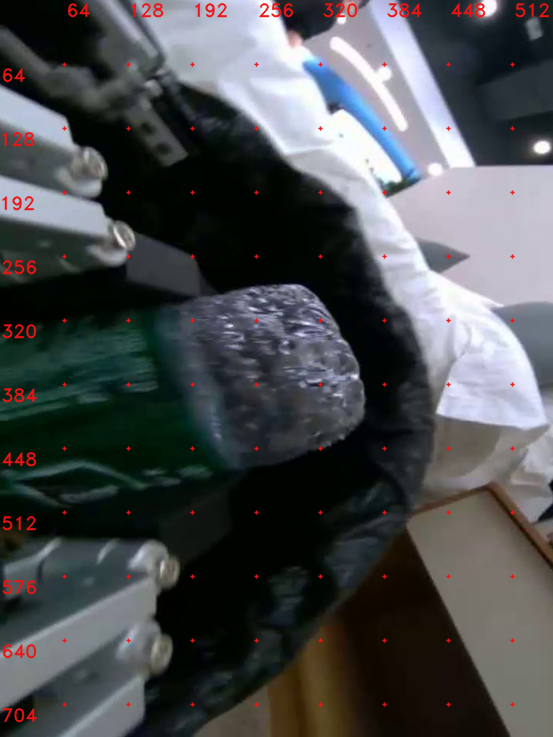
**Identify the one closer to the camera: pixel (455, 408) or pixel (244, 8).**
The closer one is pixel (244, 8).

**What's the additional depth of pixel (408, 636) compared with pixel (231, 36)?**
by 41.9 centimeters

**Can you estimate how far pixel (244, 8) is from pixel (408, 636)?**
roughly 111.3 centimeters

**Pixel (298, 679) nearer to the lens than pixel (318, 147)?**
no

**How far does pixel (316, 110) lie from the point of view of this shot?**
It's 48.2 centimeters away.

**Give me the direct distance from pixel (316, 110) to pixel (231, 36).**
That's roughly 10.6 centimeters.

